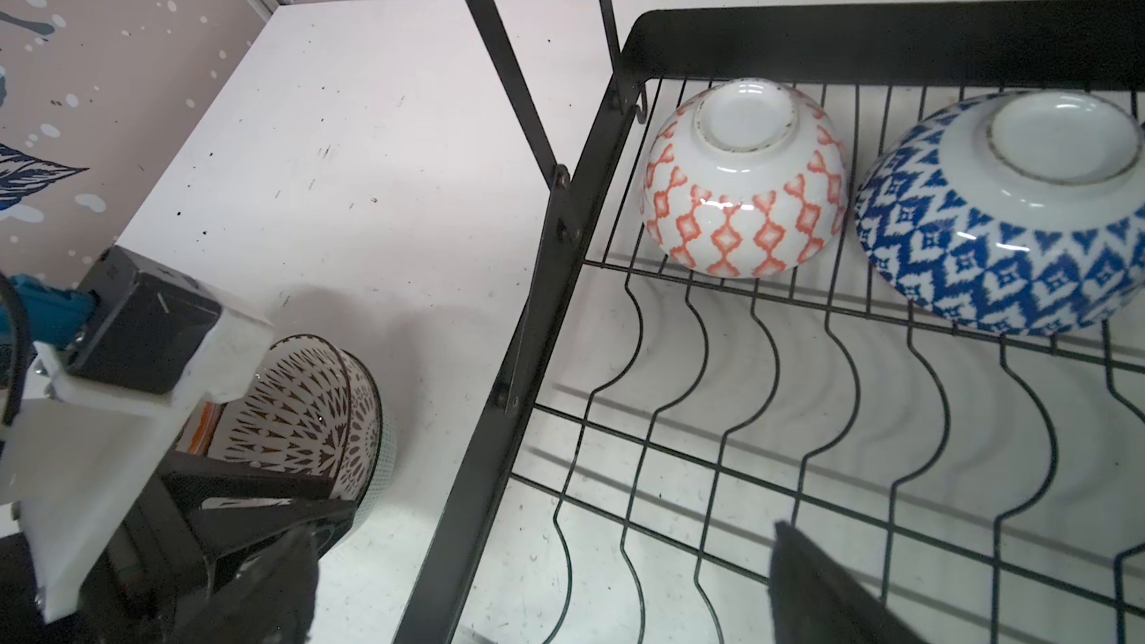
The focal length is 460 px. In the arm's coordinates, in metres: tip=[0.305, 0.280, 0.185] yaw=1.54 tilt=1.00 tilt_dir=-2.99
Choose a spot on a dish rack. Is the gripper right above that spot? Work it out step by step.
Dish rack: pixel (1025, 585)
Where the gripper would land: (634, 558)
Gap right in the image ~ 0.149 m
Gap up in the image ~ -0.008 m
Image right, in the arm's axes = (cos(yaw), sin(yaw)) = (cos(1.54), sin(1.54)) = (0.031, 1.000)
Image up, in the arm's axes = (-sin(yaw), cos(yaw)) = (-1.000, 0.031)
Move = gap right * image right + gap up * image up = 0.149 * (0.031, 1.000) + (-0.008) * (-1.000, 0.031) = (0.013, 0.149) m
Goal = tip + move = (0.305, 0.280) + (0.013, 0.149) = (0.318, 0.429) m
Length of the move = sqrt(0.013**2 + 0.149**2) = 0.150 m
Lined up (within 0.02 m)? 0.150 >= 0.02, so no
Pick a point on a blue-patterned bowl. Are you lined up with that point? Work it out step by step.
Blue-patterned bowl: pixel (1016, 210)
Where the gripper would land: (634, 558)
Gap right in the image ~ 0.172 m
Gap up in the image ~ 0.115 m
Image right, in the arm's axes = (cos(yaw), sin(yaw)) = (cos(1.54), sin(1.54)) = (0.031, 1.000)
Image up, in the arm's axes = (-sin(yaw), cos(yaw)) = (-1.000, 0.031)
Move = gap right * image right + gap up * image up = 0.172 * (0.031, 1.000) + 0.115 * (-1.000, 0.031) = (-0.110, 0.176) m
Goal = tip + move = (0.305, 0.280) + (-0.110, 0.176) = (0.195, 0.456) m
Length of the move = sqrt((-0.110)**2 + 0.176**2) = 0.208 m
Lined up (within 0.02 m)? 0.208 >= 0.02, so no
